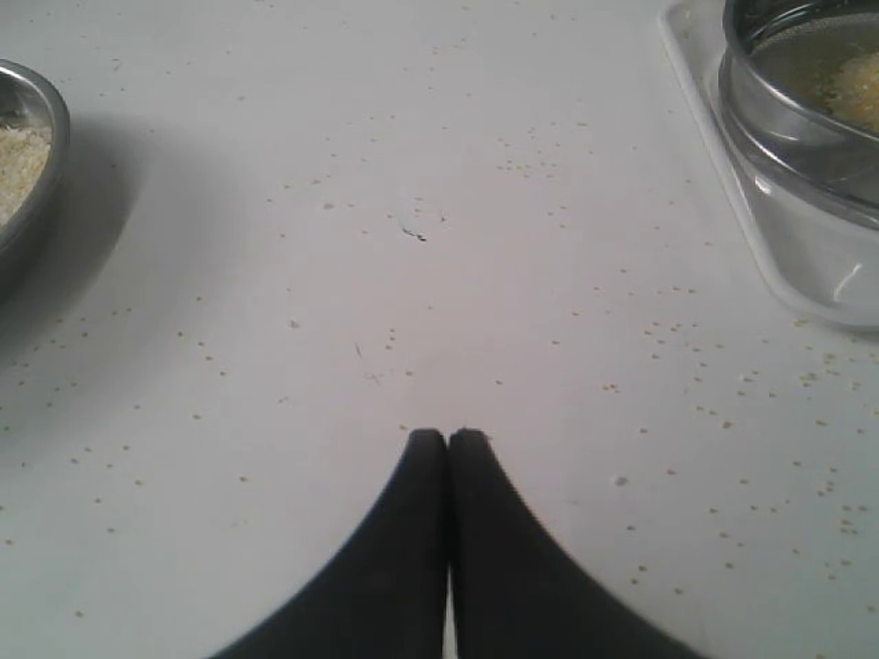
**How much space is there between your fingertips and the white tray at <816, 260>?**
25 centimeters

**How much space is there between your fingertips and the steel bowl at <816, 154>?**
27 centimeters

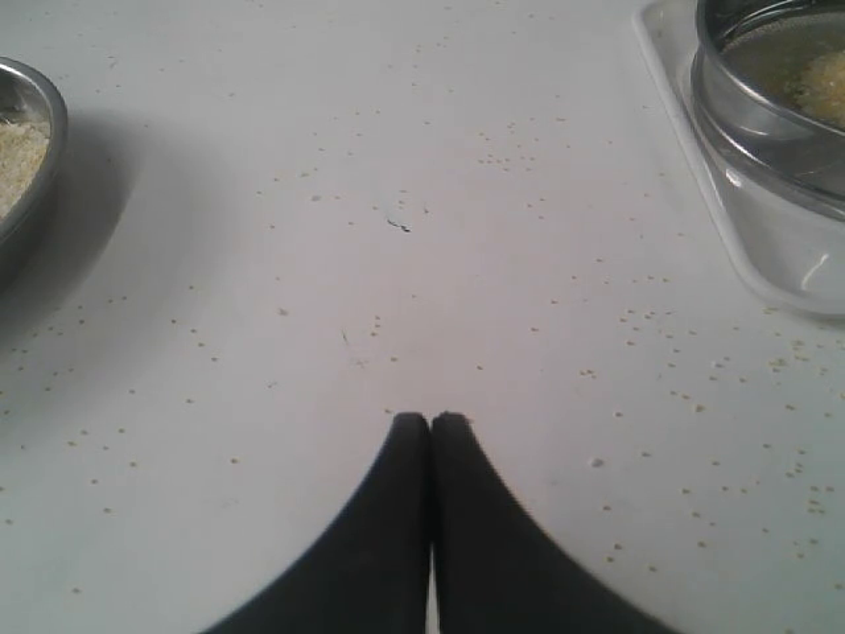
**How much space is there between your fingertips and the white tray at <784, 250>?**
25 centimeters

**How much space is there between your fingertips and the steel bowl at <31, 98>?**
35 centimeters

